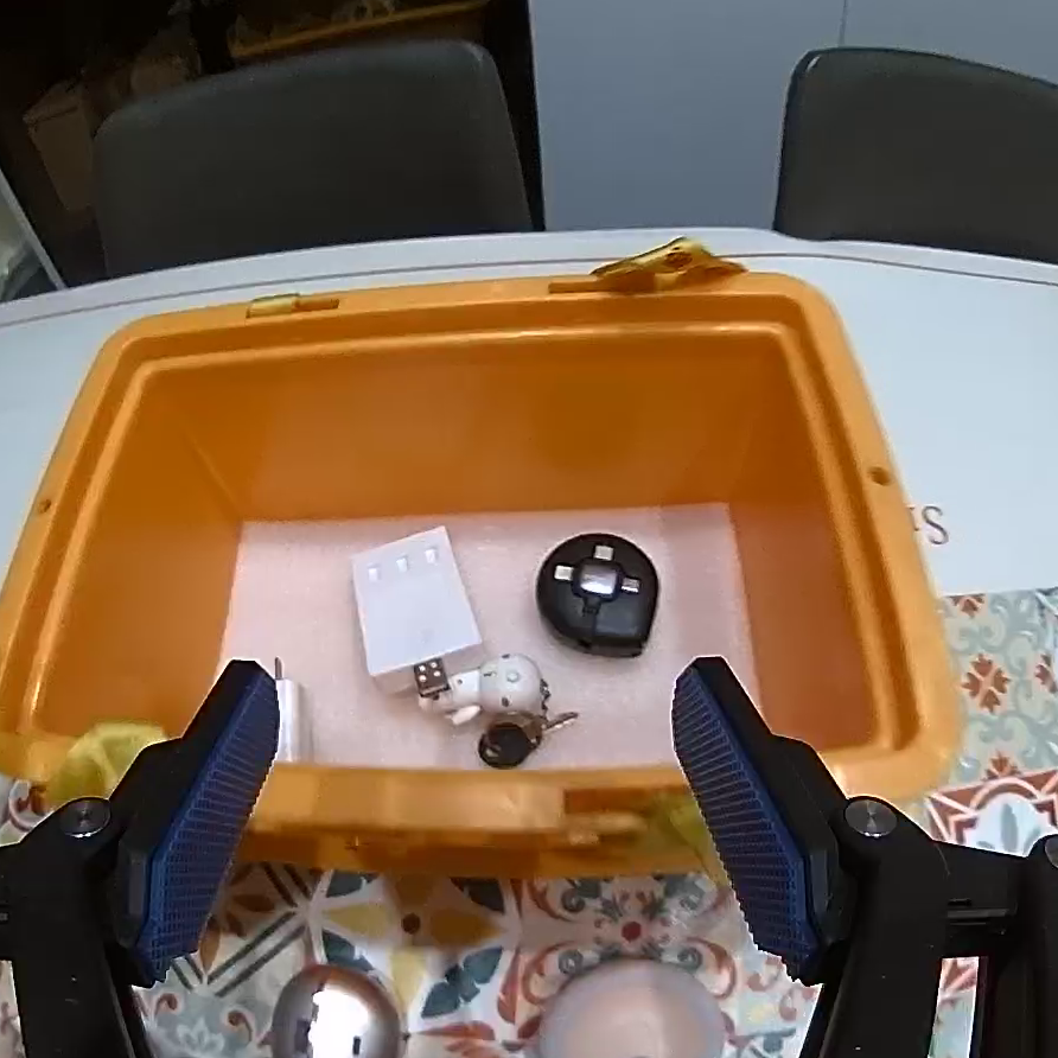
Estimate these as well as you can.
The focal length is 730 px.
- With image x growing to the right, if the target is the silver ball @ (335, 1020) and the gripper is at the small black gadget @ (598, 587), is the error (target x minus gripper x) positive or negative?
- Negative.
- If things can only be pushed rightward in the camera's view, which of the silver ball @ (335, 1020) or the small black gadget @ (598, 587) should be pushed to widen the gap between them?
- The small black gadget.
